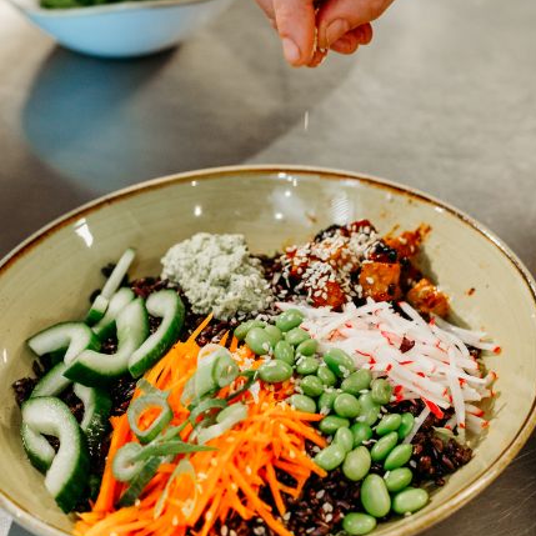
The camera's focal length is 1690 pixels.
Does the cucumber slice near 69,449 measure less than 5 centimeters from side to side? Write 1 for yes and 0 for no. 1
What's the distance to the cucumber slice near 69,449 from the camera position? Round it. approx. 66 centimeters
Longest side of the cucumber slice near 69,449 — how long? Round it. approx. 4 centimeters
